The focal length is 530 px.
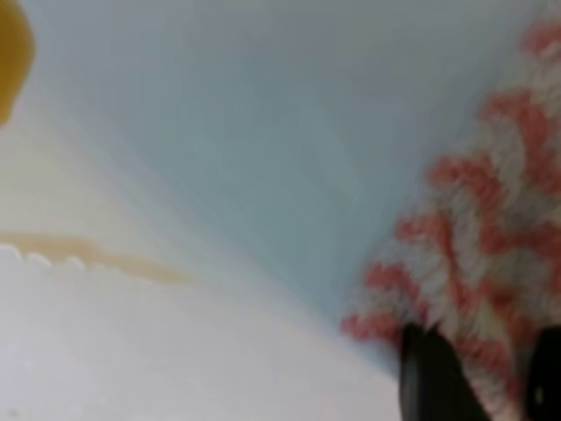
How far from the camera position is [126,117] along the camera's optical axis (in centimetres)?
12.0

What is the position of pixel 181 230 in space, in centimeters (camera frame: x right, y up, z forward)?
(-2.1, -0.1, 12.8)

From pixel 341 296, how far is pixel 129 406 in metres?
0.066

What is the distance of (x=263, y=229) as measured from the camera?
130 millimetres

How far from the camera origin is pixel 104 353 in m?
0.143

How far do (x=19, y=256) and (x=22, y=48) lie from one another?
0.051 metres

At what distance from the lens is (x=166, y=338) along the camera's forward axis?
14.0 centimetres

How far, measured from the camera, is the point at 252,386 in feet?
0.470

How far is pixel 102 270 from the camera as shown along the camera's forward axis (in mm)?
134

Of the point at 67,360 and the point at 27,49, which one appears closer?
the point at 27,49

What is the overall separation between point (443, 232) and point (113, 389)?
0.097 metres

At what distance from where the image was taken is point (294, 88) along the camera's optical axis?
0.376 feet

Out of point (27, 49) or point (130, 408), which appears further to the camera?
point (130, 408)

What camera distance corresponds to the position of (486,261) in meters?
0.130

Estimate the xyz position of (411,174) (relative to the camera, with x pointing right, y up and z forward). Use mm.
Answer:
(34, 12, 129)

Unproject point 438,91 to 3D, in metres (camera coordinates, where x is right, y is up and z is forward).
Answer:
(0.038, 0.031, 0.123)

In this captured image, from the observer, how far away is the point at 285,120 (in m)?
0.117

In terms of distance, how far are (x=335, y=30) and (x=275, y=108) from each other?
20mm

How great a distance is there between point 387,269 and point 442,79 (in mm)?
47

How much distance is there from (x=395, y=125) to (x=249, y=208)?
4.0cm
